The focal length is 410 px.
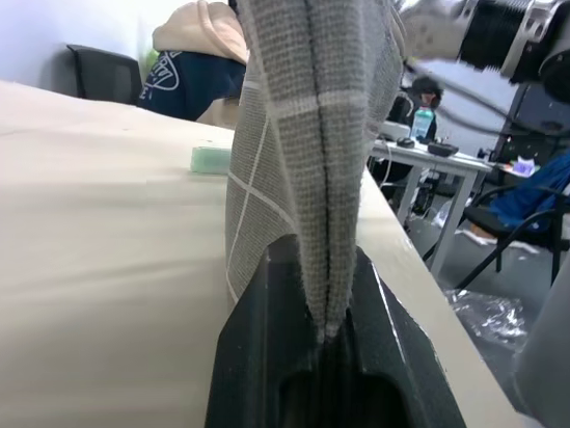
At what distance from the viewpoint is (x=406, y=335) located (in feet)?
0.207

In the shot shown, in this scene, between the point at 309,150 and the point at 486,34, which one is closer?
the point at 309,150

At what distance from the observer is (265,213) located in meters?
0.127

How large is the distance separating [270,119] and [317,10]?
18 millimetres

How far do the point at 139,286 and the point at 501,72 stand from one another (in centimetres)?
34.8

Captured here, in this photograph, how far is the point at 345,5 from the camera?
0.206 feet

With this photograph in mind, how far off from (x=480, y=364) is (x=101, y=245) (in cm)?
20.7

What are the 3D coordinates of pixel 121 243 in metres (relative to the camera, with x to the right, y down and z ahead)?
(-0.095, 0.017, 0.237)

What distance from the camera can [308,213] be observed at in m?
0.063

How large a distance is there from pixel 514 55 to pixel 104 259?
1.160ft

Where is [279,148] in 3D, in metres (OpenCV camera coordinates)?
(-0.001, -0.010, 0.064)

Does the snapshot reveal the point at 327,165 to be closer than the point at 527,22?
Yes

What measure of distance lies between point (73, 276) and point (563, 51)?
36.6 centimetres

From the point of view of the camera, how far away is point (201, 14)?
96.2 centimetres

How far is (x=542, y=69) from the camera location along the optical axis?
1.098 ft

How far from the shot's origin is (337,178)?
2.46 inches

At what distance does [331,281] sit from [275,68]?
1.33 inches

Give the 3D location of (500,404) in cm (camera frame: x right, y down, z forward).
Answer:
(8.8, 7.8, 16.6)

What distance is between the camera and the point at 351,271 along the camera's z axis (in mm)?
64

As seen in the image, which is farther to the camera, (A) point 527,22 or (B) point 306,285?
(A) point 527,22

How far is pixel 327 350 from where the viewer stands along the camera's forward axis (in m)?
0.062

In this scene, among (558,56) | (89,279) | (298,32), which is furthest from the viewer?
(558,56)

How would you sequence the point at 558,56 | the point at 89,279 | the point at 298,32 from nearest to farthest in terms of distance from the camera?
the point at 298,32, the point at 89,279, the point at 558,56
